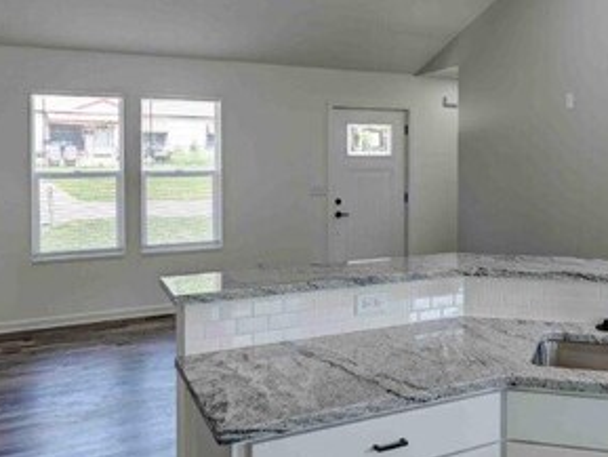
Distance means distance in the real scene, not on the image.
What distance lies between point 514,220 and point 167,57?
3.69 meters

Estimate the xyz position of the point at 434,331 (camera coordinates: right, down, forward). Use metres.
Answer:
(0.43, 0.34, 2.40)

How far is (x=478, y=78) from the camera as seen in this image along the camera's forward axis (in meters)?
7.09

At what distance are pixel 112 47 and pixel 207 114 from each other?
1.08 metres

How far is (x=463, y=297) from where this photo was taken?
262 cm

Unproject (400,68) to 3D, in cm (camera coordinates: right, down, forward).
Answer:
(113, -182, 854)

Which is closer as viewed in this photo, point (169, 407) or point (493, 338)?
point (493, 338)

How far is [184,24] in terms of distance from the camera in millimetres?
6813

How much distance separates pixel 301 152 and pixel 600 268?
588cm

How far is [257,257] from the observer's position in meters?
8.06

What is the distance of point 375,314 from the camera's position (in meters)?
2.49

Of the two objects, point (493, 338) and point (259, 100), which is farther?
point (259, 100)

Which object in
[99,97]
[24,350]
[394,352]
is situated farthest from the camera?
[99,97]

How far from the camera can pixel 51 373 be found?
547 centimetres

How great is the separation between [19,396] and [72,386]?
1.04ft

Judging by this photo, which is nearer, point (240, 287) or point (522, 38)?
point (240, 287)

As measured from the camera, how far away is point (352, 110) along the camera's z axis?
8543 mm

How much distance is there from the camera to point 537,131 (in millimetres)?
6230

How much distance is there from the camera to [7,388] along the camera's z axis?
513cm

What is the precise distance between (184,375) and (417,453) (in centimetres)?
69

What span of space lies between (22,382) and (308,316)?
11.5 ft

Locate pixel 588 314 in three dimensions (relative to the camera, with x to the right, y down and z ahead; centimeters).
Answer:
(97, 29, 241)

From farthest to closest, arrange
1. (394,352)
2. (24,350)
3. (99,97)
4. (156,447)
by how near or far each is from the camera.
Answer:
(99,97), (24,350), (156,447), (394,352)
